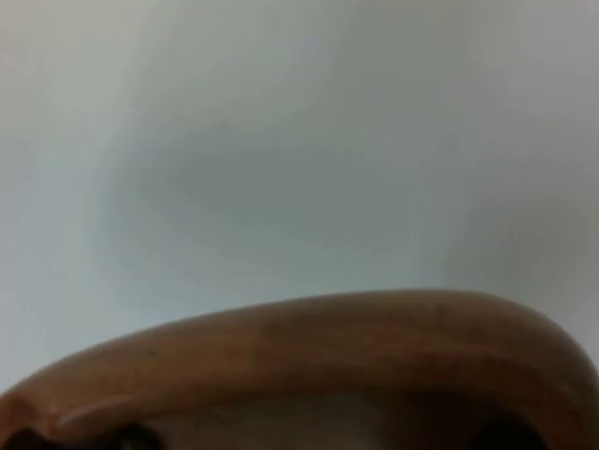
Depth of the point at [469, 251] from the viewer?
246 millimetres
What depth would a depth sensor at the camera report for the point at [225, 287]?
243 millimetres
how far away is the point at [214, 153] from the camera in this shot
243 millimetres
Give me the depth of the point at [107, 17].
243 millimetres
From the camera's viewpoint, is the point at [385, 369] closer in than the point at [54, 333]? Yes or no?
yes
